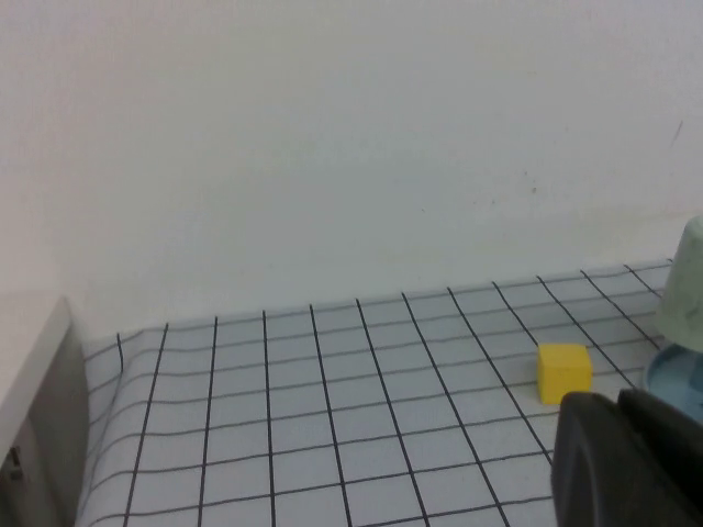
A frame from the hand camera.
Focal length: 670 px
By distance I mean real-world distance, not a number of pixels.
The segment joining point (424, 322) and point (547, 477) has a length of 23.3 centimeters.
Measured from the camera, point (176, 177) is 63.6 centimeters away.
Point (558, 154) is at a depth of 69.6 centimeters.
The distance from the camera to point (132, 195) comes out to 63.7 centimeters.
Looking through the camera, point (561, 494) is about 11.0 centimeters away.
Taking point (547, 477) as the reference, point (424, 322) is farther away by 20.2 centimeters.
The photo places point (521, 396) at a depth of 56.3 centimeters.
